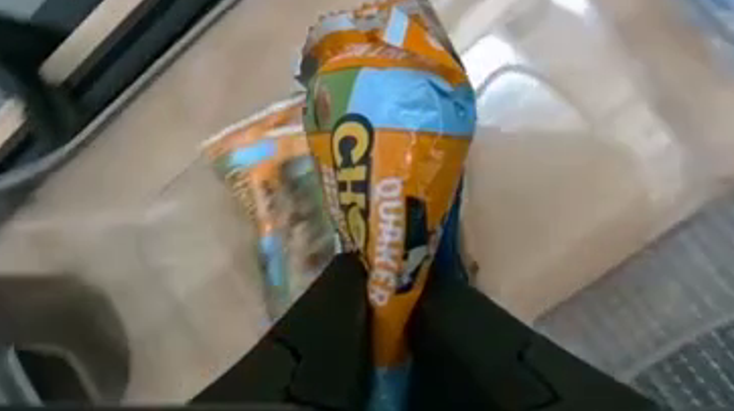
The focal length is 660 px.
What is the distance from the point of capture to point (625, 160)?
10.68 inches

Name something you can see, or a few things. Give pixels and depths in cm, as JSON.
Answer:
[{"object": "orange-and-blue granola bar", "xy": [388, 122], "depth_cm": 8.8}]

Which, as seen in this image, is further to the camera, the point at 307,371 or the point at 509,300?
the point at 509,300

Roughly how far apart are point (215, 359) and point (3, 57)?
0.177m

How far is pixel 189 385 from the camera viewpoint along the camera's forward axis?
1.072 feet

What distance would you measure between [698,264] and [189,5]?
0.245 meters

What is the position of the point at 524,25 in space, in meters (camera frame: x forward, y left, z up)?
(0.275, -0.065, 0.076)

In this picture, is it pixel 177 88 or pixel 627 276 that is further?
pixel 177 88

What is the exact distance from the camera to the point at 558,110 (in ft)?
0.902

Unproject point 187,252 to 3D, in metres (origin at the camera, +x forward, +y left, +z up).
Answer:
(0.319, 0.088, -0.023)

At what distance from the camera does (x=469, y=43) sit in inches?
11.06

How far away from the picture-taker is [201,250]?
1.041 ft

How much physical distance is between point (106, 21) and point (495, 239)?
0.205m

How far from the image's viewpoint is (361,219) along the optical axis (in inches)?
3.50

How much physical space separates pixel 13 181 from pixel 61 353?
0.114m

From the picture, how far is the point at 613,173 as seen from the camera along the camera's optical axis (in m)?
0.273

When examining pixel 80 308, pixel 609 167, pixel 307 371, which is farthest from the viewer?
pixel 80 308

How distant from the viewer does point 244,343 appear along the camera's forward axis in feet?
1.040
